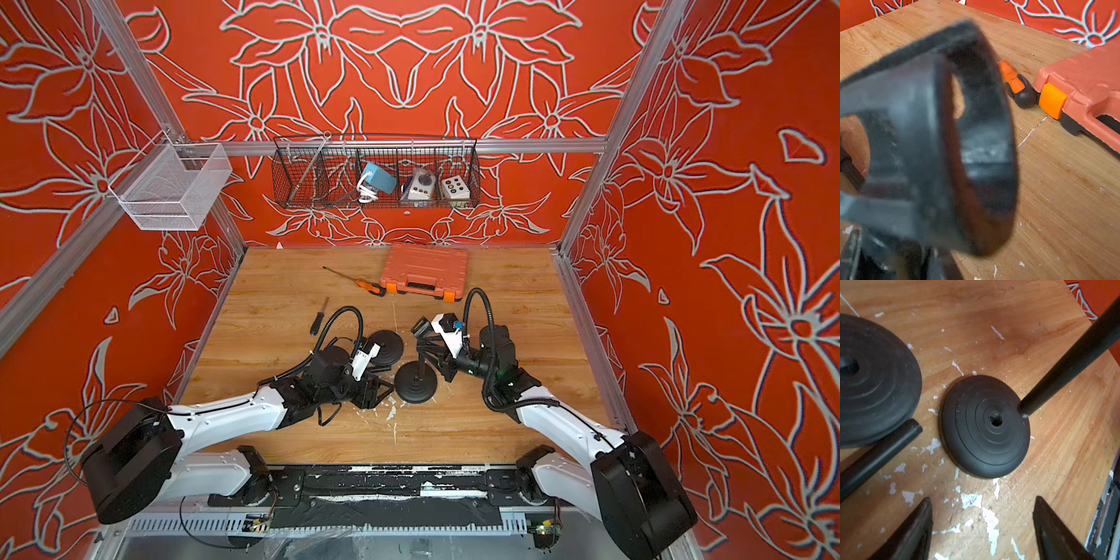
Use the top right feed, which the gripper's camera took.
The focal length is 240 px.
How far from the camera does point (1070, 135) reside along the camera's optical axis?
1.272 feet

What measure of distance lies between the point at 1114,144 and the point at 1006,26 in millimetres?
379

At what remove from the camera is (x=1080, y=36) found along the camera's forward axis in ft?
1.905

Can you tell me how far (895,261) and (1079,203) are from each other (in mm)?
285

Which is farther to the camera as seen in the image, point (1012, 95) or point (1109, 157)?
point (1012, 95)

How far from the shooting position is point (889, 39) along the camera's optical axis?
552 millimetres

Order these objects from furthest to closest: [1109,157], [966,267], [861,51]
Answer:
[861,51]
[1109,157]
[966,267]

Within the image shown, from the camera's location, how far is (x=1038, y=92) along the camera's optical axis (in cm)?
39.9

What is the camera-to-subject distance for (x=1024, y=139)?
14.79 inches

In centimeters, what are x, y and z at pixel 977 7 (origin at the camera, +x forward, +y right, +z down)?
(71.2, -0.6, -36.6)

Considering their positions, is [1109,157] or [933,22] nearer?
[1109,157]

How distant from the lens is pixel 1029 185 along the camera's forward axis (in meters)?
0.330

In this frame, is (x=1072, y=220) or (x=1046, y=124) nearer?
(x=1072, y=220)

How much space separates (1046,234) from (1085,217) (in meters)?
0.046

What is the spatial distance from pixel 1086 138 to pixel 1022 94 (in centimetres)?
9.3

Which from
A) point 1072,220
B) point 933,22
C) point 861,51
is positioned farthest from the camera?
point 933,22

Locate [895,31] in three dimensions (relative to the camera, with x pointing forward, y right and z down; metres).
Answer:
(0.580, -0.214, -0.266)

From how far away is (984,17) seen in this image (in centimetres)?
63.2

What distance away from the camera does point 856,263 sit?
2.55 inches

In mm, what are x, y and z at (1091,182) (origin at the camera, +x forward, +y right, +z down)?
(343, 116, 41)

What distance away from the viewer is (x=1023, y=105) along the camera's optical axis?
0.401 meters

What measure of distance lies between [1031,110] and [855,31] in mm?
503

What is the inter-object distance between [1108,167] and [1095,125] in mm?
49
